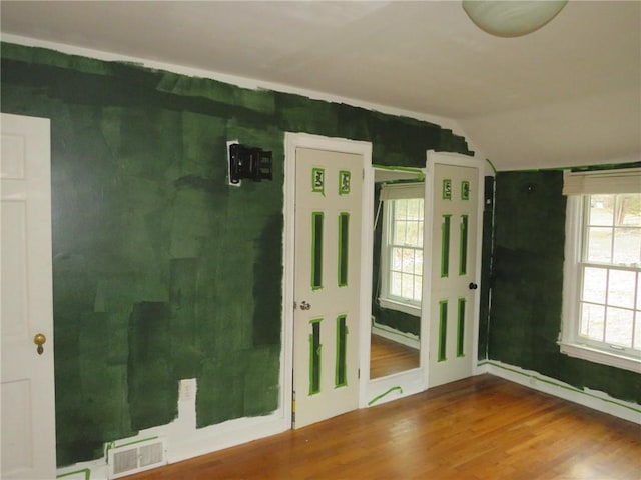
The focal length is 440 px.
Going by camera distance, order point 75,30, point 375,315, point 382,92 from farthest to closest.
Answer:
point 375,315
point 382,92
point 75,30

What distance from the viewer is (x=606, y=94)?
3.03m

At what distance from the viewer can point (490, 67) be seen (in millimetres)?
2594

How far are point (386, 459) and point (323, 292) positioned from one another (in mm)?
1214

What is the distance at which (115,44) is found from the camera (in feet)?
7.79

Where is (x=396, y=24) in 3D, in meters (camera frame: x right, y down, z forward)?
(0.35, -0.99, 2.03)

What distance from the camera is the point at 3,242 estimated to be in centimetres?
221

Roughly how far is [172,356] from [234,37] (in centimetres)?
192

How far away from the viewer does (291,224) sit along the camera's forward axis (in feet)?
10.4

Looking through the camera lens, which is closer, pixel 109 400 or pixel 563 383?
pixel 109 400

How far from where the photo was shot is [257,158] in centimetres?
293

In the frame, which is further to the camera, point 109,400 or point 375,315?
point 375,315

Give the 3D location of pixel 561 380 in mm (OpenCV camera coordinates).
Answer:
(2165, 1265, 3975)

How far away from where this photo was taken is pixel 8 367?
2.26 meters

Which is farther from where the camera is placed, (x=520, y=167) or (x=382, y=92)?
(x=520, y=167)

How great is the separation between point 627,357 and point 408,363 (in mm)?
1743

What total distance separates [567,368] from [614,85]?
7.93 ft

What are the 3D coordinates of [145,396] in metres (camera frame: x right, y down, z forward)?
(-1.07, 0.96, 2.72)

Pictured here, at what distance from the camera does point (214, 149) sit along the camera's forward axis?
9.38ft

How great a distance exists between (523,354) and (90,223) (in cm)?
391

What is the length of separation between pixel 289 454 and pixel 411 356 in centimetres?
158

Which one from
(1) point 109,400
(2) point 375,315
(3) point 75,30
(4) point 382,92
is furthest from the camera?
(2) point 375,315

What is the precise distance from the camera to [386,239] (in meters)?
3.96
